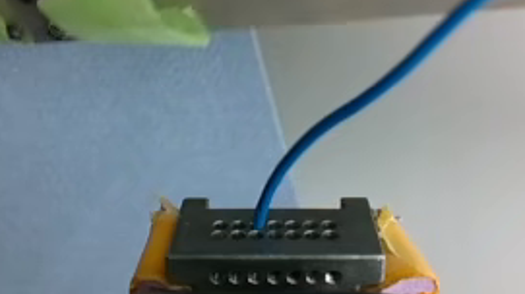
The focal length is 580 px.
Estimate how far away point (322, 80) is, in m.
0.381
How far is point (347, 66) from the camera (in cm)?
36.1
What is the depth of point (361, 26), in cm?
32.2
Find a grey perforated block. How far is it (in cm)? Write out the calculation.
Pixel: (277, 240)
Edges: (171, 244), (380, 244)
Apparent span = 380 - 171 = 209 px
Actual span ≈ 4.0 cm
Distance = focal length * actual span / apparent span = 580 * 4.0 / 209 = 11.1 cm
